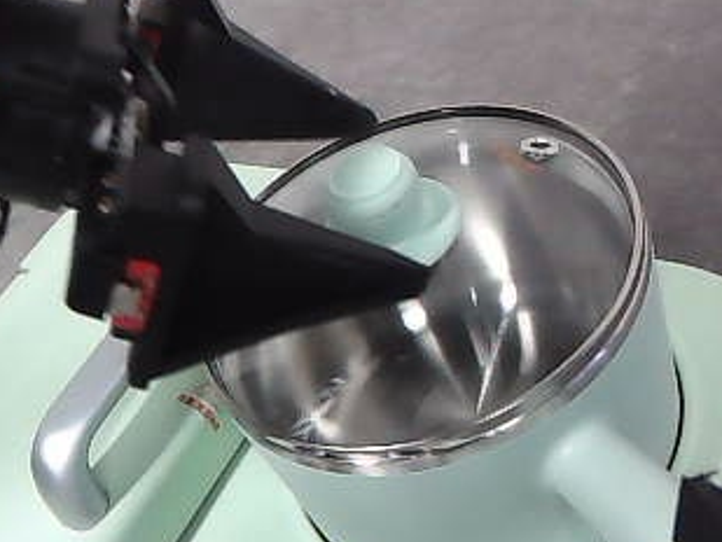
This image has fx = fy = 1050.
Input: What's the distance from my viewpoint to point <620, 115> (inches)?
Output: 23.5 inches
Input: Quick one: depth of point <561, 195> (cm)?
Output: 36.4 centimetres
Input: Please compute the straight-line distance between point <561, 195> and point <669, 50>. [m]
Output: 0.298 metres
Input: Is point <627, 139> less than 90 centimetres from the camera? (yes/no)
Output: yes
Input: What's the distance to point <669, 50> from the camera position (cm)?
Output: 62.2 centimetres
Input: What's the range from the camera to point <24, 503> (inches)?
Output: 16.6 inches
